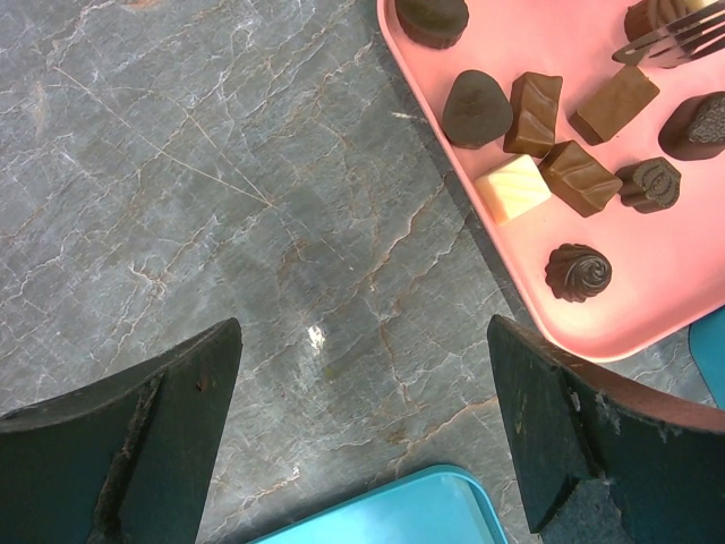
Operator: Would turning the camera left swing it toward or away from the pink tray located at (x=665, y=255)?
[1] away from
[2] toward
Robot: [1]
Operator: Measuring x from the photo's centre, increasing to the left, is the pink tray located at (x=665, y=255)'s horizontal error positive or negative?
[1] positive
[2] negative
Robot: [2]
